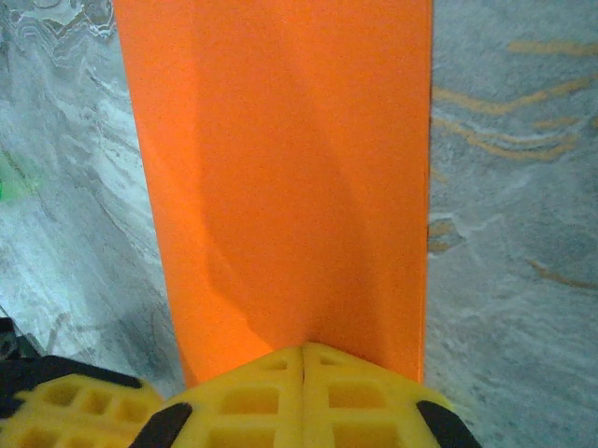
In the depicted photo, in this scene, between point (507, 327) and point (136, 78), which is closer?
point (507, 327)

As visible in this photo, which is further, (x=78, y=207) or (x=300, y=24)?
(x=78, y=207)

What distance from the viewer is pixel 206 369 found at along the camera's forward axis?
13.2 centimetres

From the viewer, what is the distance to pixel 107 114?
0.138 m

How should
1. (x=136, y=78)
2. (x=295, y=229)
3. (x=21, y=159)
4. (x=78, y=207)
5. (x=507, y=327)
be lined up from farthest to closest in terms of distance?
(x=21, y=159)
(x=78, y=207)
(x=136, y=78)
(x=295, y=229)
(x=507, y=327)

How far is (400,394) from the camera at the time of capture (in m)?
0.066

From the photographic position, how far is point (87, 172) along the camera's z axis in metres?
0.166

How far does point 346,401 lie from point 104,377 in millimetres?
111

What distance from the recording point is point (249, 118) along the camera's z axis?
3.38 inches

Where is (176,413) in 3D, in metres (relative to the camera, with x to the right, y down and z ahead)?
(-0.021, 0.032, 0.062)

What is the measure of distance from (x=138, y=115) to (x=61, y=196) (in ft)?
0.371

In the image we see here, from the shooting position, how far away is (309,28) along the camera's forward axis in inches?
2.72

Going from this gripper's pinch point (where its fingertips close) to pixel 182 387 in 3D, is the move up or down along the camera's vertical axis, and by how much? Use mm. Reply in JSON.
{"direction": "down", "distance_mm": 34}

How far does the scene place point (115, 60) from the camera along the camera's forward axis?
124 mm

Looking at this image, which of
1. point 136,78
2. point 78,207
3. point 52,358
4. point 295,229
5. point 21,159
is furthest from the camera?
point 21,159

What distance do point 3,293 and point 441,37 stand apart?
1.873 ft

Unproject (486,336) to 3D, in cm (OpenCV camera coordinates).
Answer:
(3.2, 1.9, 6.2)

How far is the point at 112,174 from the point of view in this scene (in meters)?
0.148

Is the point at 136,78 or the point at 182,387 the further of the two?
the point at 182,387

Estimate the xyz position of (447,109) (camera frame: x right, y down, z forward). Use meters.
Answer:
(0.023, -0.018, 0.058)

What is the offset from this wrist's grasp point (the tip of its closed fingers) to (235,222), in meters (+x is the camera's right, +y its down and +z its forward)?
(-0.019, -0.036, 0.006)

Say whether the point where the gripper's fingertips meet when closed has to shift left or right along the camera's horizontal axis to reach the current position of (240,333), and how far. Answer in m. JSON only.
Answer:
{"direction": "left", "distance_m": 0.019}

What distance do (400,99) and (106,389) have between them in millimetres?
143

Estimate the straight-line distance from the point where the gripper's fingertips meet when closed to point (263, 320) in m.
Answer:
0.017

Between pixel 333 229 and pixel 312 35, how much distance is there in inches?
1.50

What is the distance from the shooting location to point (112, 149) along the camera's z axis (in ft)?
0.466

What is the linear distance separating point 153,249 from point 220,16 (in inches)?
3.47
